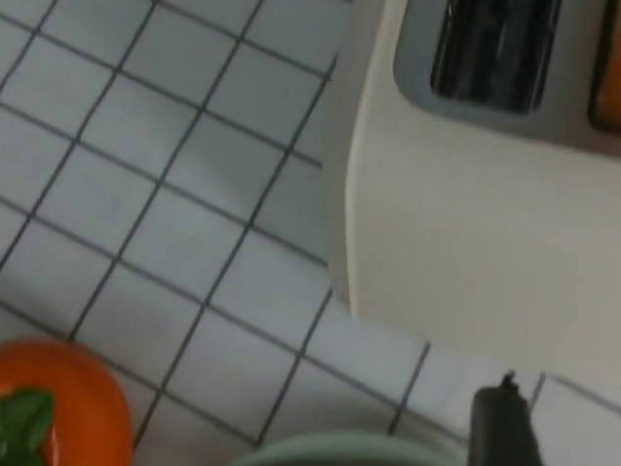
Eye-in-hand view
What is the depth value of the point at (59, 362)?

Roughly 0.351 meters.

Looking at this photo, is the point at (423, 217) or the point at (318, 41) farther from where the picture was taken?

The point at (318, 41).

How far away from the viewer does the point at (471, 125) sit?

Roughly 0.227 meters.

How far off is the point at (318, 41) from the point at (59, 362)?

Roughly 0.194 meters.

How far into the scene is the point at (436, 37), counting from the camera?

Roughly 0.238 meters.

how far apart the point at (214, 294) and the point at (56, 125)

Roughly 0.122 meters.

